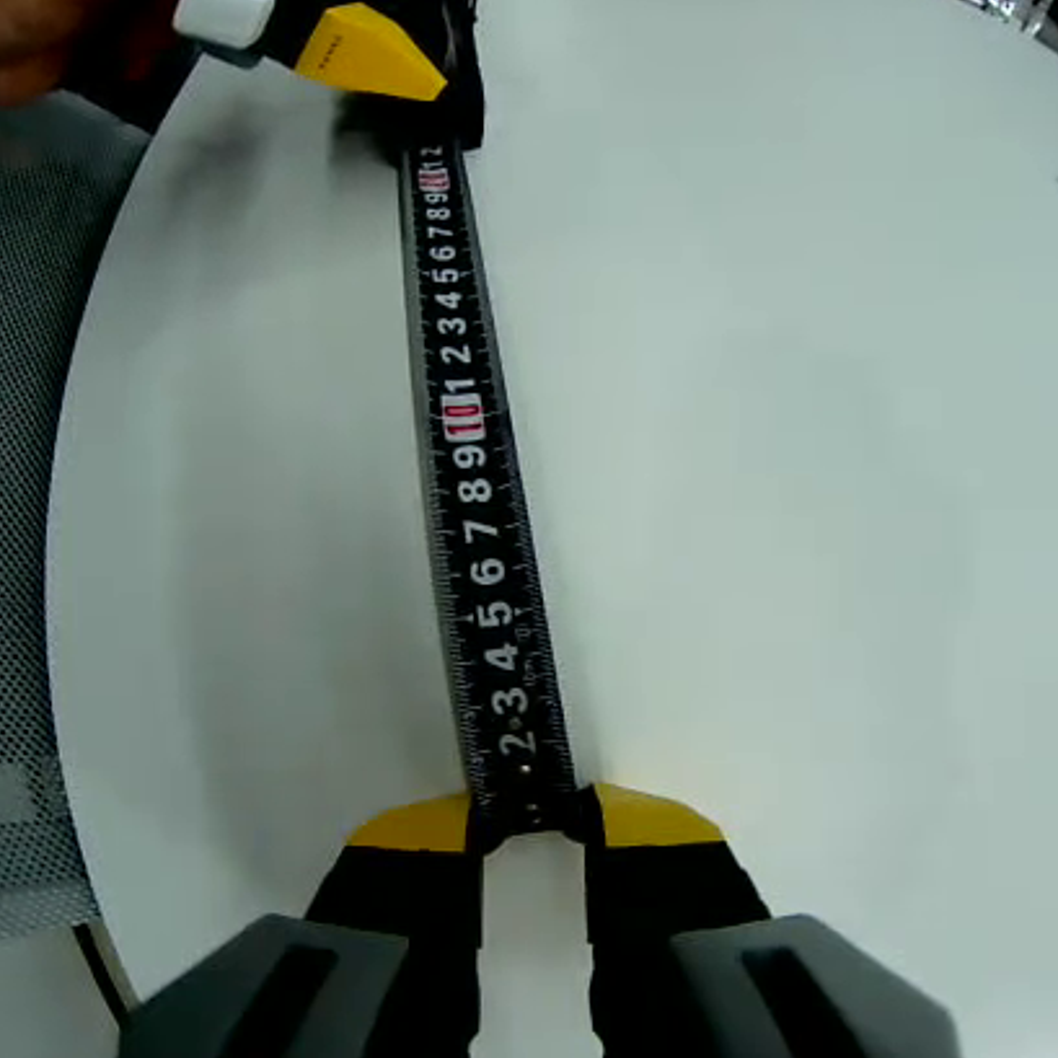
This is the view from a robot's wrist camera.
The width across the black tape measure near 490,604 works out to 2 cm.
